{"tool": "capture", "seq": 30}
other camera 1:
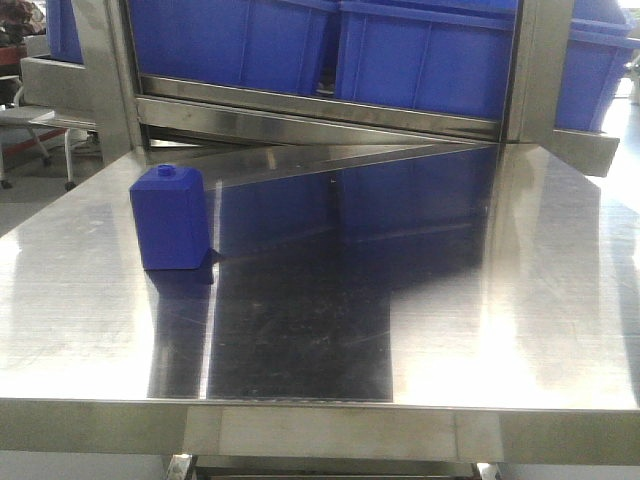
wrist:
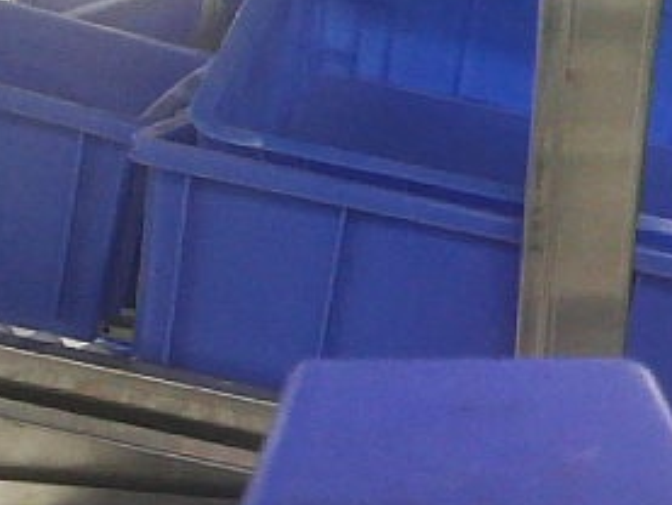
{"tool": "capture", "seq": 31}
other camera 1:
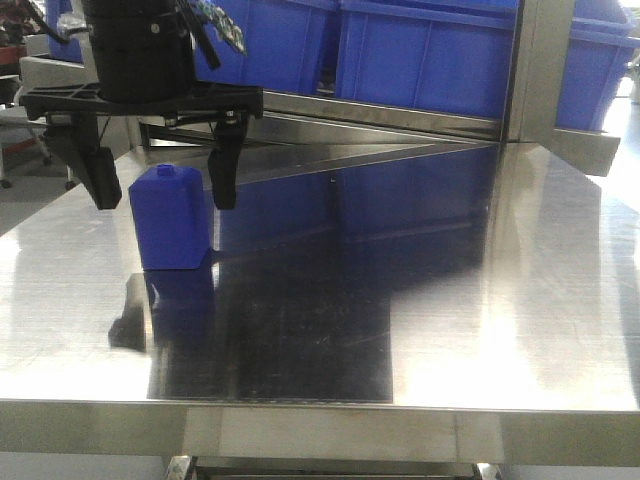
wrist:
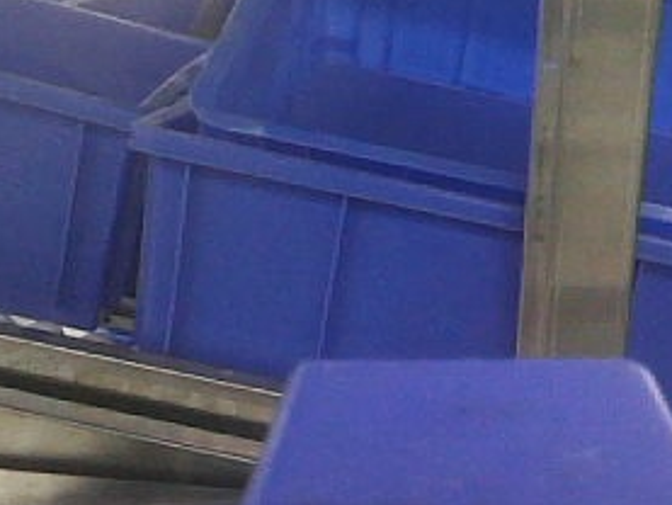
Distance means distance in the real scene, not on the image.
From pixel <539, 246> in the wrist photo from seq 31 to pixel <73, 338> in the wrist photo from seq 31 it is 314 millimetres.
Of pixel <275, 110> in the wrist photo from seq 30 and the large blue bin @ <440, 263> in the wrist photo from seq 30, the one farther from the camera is pixel <275, 110> in the wrist photo from seq 30.
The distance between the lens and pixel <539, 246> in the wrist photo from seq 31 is 684 millimetres.
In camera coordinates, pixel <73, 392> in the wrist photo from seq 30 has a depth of 792 millimetres.
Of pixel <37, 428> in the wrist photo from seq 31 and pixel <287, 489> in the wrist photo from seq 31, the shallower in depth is pixel <287, 489> in the wrist photo from seq 31.
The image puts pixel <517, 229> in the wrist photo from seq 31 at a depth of 747 millimetres.
